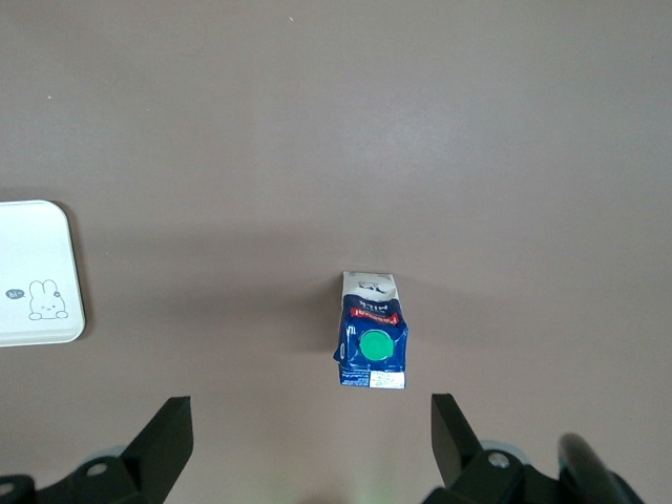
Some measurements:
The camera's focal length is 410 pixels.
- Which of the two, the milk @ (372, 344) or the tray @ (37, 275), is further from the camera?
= tray
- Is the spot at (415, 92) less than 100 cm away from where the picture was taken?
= Yes.
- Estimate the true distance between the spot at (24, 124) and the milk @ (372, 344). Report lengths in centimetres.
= 58.3
